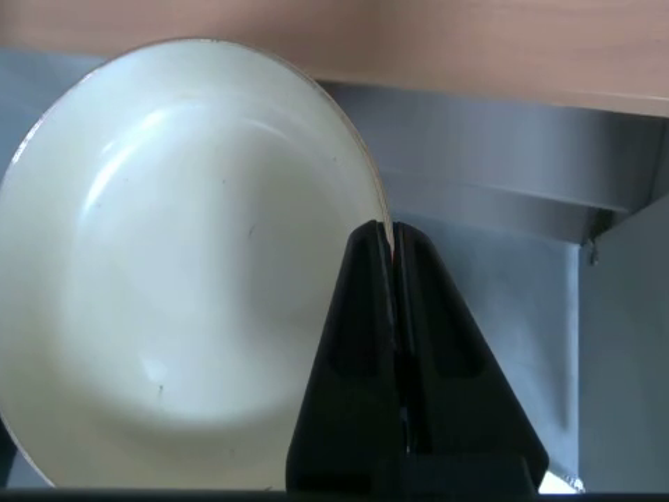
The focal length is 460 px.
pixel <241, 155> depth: 16.7 cm
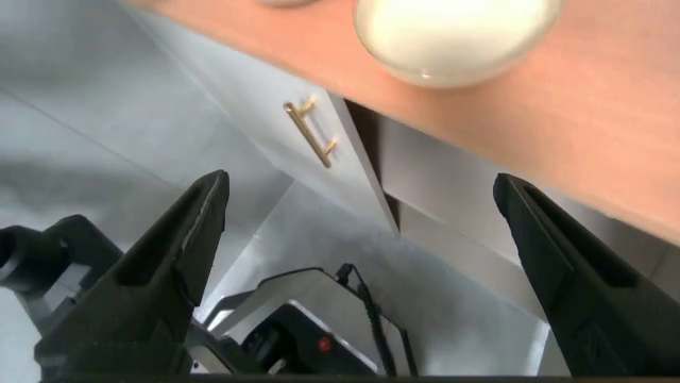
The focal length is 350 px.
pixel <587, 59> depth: 24.2 cm
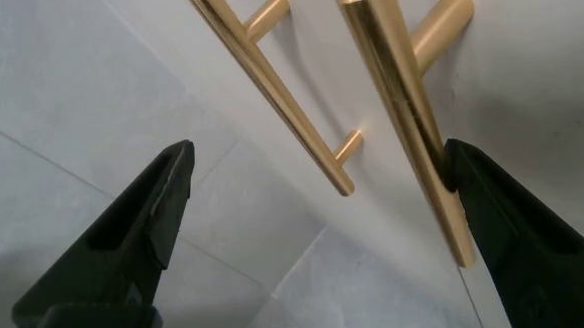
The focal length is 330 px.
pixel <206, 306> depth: 71.2 cm
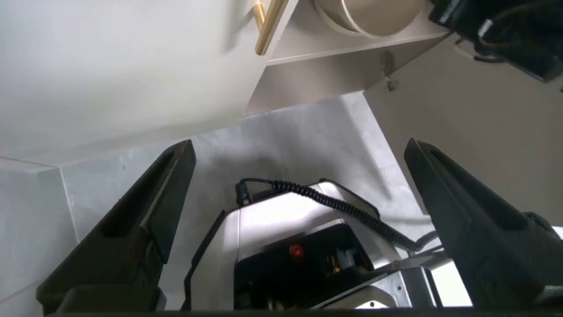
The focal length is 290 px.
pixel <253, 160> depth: 81.7 cm
